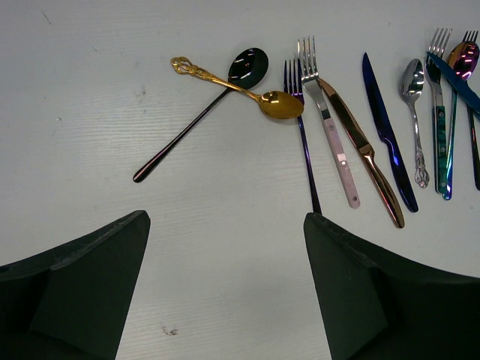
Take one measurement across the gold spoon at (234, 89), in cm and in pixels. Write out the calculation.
Actual size ≈ 15.7 cm
Edge pixels: (174, 68), (301, 113)
Size in pixels = √((301 − 174)² + (113 − 68)²) = 135 px
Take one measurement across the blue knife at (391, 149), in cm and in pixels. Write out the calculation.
Actual size ≈ 20.1 cm
Edge pixels: (362, 63), (412, 211)
Size in pixels = √((412 − 362)² + (211 − 63)²) = 156 px
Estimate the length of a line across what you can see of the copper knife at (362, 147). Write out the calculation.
Actual size ≈ 20.2 cm
Edge pixels: (327, 83), (403, 223)
Size in pixels = √((403 − 327)² + (223 − 83)²) = 159 px
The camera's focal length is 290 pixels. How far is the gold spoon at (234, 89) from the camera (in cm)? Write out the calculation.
Distance from the camera = focal length × actual size / size in pixels = 290 × 15.7 / 135 = 33.7 cm
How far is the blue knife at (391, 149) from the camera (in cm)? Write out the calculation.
Distance from the camera = focal length × actual size / size in pixels = 290 × 20.1 / 156 = 37.4 cm
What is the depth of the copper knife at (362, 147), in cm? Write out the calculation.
Distance from the camera = focal length × actual size / size in pixels = 290 × 20.2 / 159 = 36.8 cm
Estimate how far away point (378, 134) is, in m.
0.374
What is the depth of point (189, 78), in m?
0.342
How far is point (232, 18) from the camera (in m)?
0.353
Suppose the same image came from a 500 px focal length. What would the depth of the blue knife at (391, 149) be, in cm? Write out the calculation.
Distance from the camera = focal length × actual size / size in pixels = 500 × 20.1 / 156 = 64.4 cm
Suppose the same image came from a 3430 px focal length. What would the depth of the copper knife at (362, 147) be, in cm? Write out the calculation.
Distance from the camera = focal length × actual size / size in pixels = 3430 × 20.2 / 159 = 435.8 cm
